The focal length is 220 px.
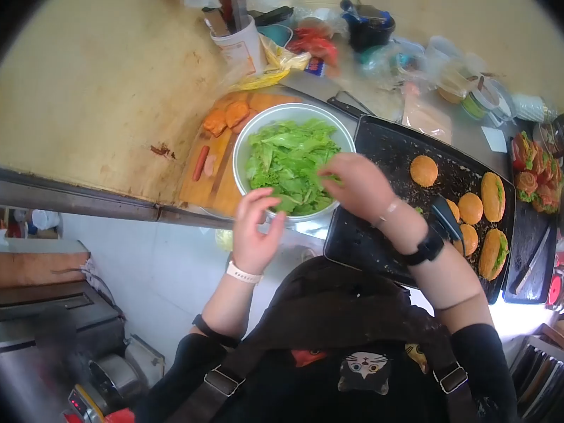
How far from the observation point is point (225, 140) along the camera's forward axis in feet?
1.949

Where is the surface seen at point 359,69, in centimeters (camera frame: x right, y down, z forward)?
(23.8, -45.6, 54.7)

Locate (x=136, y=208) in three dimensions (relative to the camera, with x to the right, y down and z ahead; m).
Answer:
(-0.362, -0.013, 0.451)

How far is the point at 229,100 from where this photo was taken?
599mm

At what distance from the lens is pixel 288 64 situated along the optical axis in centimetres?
58.1

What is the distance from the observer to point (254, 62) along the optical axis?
22.32 inches

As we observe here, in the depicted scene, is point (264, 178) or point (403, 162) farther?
point (403, 162)

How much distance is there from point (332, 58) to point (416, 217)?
564mm

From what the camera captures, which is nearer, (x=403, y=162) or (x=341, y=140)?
(x=341, y=140)

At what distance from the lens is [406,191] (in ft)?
1.636

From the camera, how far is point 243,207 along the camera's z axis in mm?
328

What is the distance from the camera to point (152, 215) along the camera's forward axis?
1.707 ft

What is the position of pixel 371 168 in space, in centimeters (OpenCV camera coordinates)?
(12.7, -6.2, 28.6)

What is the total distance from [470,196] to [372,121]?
0.348 meters

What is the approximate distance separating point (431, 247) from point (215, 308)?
35.0cm

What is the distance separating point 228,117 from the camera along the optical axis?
0.579 m

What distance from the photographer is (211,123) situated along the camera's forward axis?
23.01 inches

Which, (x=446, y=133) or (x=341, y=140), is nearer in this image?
(x=341, y=140)

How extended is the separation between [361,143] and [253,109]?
320 mm

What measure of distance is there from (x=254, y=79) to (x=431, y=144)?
1.848 ft

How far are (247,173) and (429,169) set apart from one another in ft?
1.464
